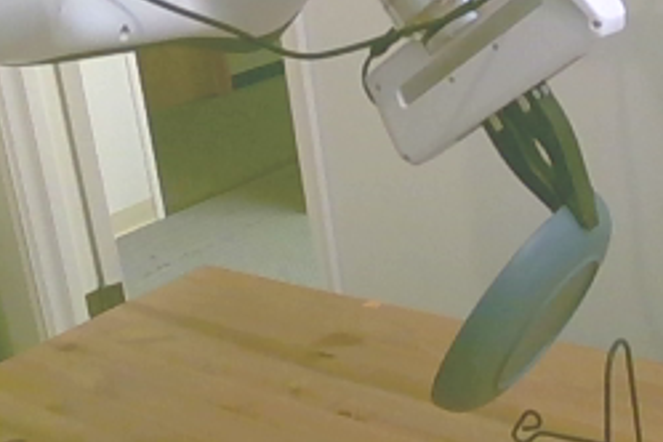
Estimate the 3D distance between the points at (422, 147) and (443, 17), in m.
0.099
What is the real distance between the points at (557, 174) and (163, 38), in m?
0.277
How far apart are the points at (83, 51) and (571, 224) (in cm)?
33.5
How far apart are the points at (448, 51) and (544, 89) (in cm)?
7.1
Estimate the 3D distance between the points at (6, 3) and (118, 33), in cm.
14.8
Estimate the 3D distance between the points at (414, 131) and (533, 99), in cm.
10.0
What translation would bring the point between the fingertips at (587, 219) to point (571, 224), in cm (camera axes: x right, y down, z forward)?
-1.2, 0.3, -0.4
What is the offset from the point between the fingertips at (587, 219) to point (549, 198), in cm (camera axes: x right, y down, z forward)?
-2.5, -1.4, 0.1
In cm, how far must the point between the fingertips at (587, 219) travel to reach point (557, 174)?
3.8
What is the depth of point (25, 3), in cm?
52.3
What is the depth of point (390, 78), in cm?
74.9
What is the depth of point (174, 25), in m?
0.692
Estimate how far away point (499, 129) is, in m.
0.708
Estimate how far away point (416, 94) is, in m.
0.738
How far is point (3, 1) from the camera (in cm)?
51.1
